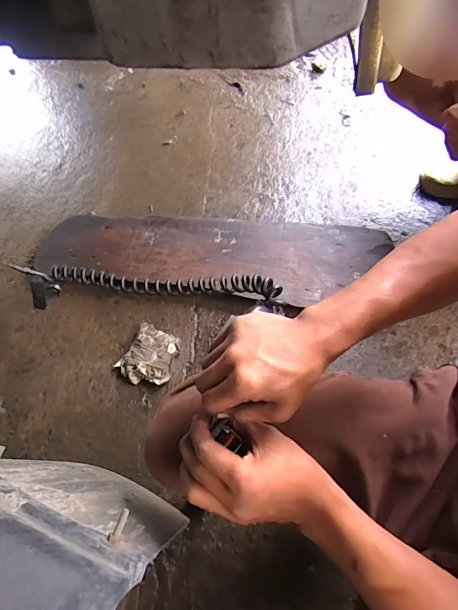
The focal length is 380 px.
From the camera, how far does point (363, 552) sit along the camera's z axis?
0.324m

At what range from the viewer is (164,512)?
495 millimetres

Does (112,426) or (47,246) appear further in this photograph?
(47,246)

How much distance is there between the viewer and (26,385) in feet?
2.950

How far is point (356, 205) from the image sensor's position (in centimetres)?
113.7

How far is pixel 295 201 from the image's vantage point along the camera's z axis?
1.182 m

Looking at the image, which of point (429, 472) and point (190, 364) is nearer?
point (429, 472)

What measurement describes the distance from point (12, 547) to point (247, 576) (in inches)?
21.91

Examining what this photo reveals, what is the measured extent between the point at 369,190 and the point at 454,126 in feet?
1.785

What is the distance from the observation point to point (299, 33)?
3.70 inches

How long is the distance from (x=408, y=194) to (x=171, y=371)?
35.21 inches

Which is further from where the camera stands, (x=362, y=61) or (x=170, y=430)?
(x=170, y=430)

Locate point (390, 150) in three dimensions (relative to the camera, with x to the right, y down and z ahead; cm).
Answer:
(49.4, -47.3, 117.2)

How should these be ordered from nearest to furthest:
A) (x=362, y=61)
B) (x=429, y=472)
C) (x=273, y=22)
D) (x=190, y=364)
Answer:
(x=273, y=22)
(x=362, y=61)
(x=429, y=472)
(x=190, y=364)

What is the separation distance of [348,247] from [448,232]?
1.994ft

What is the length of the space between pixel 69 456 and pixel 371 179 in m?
1.162

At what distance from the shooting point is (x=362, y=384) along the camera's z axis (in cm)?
44.7

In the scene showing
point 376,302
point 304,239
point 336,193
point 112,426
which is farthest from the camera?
point 336,193

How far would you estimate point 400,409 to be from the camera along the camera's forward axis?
414mm

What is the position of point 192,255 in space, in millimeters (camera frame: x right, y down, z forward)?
(-100, -134, 1040)

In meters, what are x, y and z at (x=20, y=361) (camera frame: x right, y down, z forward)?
(-0.490, 0.132, 0.902)

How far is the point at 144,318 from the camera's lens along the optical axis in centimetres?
96.7

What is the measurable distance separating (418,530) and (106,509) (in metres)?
0.322
